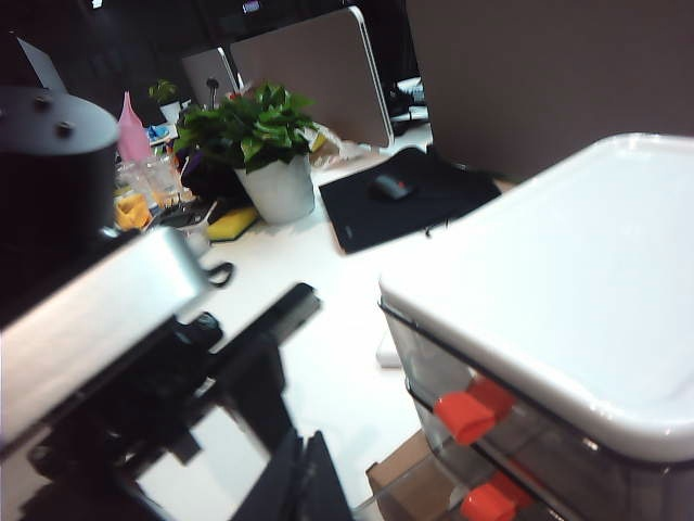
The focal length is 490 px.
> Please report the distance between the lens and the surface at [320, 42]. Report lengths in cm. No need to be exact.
127 cm
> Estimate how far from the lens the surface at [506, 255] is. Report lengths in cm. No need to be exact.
19 cm
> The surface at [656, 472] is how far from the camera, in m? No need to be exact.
0.12 m
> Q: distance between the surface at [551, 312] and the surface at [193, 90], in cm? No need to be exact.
299 cm
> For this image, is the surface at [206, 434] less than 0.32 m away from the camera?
nope
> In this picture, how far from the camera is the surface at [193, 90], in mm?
2813 mm
